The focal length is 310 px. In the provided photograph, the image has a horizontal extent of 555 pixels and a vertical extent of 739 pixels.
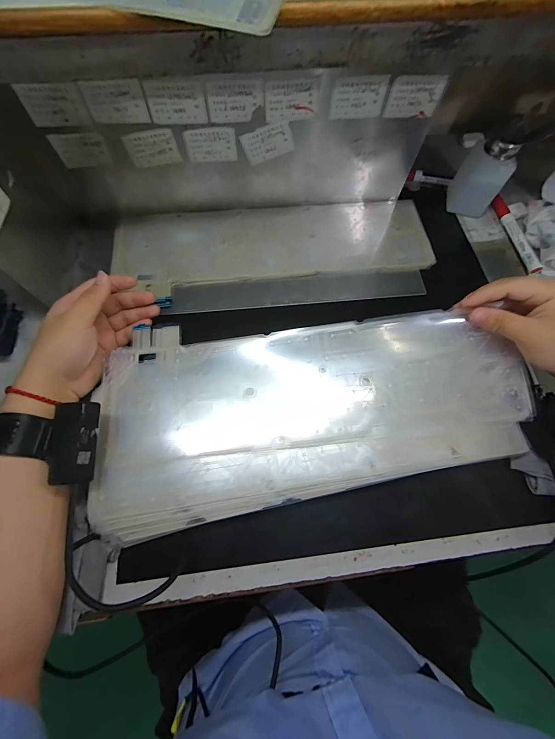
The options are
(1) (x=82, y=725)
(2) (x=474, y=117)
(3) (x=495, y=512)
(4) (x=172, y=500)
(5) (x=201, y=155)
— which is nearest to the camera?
(4) (x=172, y=500)

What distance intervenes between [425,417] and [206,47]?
1.175 ft

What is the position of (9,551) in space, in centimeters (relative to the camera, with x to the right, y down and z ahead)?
(-20.9, 14.2, 24.3)

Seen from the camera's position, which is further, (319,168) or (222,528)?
(319,168)

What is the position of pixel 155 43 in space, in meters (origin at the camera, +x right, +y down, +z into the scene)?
(-0.083, -0.221, 0.210)

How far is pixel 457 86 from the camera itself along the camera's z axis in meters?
0.533

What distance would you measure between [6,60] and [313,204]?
35.8 cm

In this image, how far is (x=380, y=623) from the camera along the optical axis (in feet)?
1.422

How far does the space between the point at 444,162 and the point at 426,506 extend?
1.864 ft

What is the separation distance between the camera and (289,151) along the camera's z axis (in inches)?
15.59

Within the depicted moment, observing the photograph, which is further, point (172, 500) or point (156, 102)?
point (156, 102)

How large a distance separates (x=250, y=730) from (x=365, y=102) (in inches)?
24.32

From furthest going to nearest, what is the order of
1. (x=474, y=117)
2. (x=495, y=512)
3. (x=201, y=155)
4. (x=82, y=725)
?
1. (x=474, y=117)
2. (x=82, y=725)
3. (x=201, y=155)
4. (x=495, y=512)

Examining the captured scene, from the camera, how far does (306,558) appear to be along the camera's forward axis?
0.992 feet

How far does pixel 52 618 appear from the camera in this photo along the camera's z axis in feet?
0.857

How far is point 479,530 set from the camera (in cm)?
31.7

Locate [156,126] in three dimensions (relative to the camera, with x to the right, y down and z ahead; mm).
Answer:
(-137, -275, 353)

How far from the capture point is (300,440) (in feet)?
1.033

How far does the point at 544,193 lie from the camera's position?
48.1cm

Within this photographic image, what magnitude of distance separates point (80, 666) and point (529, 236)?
75.6 cm

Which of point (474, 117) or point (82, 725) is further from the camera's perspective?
point (474, 117)

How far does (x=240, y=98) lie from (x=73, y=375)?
1.114ft

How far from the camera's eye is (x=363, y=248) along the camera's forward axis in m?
0.444
